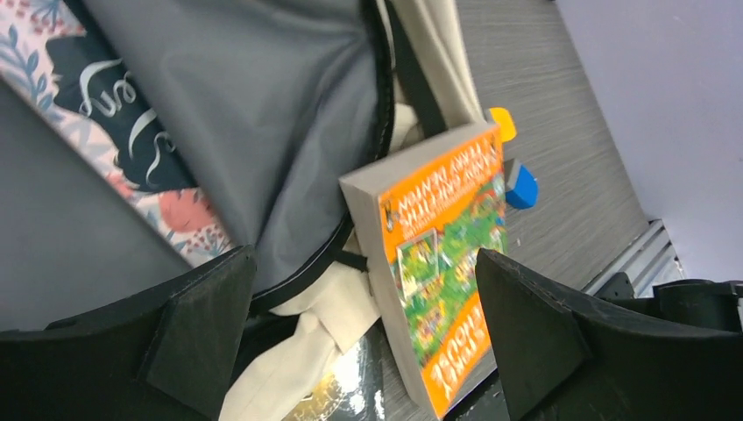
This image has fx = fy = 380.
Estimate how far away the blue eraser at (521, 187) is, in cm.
43.9
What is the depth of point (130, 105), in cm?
19.9
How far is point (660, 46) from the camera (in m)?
0.59
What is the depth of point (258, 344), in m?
0.22
